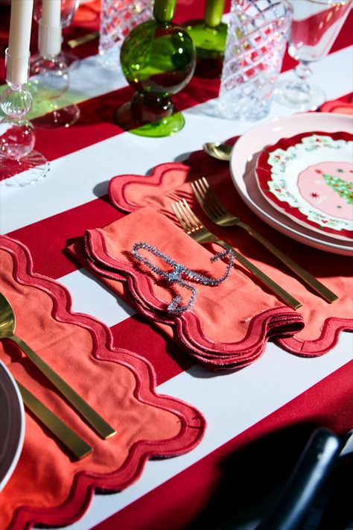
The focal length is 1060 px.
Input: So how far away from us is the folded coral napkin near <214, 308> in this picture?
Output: approx. 96.0cm
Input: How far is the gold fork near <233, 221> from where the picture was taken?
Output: approx. 106.0cm
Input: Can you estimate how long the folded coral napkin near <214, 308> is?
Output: approx. 20.8cm
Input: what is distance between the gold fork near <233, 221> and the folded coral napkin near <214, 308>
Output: approx. 13.2cm
